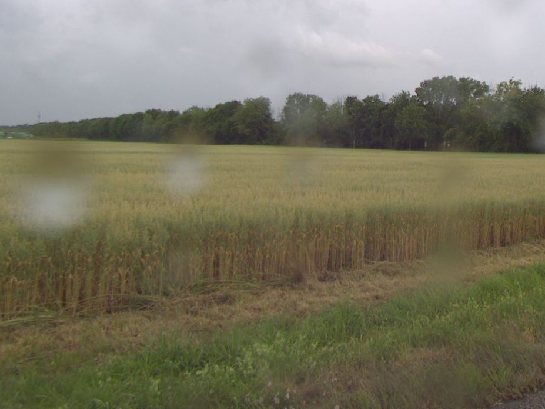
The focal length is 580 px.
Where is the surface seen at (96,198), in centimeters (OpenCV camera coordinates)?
(-274, -10, 947)

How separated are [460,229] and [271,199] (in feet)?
11.8

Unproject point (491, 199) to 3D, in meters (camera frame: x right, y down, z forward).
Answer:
(4.22, -0.09, 10.93)

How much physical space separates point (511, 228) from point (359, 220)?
4.27 metres

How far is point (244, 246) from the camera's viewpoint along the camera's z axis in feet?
26.5

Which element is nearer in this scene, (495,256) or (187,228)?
(187,228)

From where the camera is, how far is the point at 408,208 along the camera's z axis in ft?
31.9

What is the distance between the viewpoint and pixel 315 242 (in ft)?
29.0

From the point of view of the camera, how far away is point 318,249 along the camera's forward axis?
881cm

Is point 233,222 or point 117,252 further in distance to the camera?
point 233,222

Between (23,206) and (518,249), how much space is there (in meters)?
8.03

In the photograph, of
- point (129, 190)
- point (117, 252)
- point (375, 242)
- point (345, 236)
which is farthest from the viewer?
point (129, 190)

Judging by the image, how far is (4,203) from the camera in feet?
27.3

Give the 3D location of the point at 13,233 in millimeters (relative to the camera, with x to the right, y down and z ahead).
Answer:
(-2714, 280, 6499)

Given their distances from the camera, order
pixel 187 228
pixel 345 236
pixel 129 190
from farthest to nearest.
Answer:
pixel 129 190, pixel 345 236, pixel 187 228

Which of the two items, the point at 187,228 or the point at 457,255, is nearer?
the point at 187,228

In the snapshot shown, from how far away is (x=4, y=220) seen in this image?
708 cm

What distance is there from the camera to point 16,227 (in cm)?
662

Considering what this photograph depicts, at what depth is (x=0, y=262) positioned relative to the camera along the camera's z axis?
242 inches

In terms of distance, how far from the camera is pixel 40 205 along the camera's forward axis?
811 cm

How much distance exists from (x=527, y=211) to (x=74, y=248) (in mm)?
9601

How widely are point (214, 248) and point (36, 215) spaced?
2155mm

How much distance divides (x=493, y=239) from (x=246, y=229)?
19.0 ft
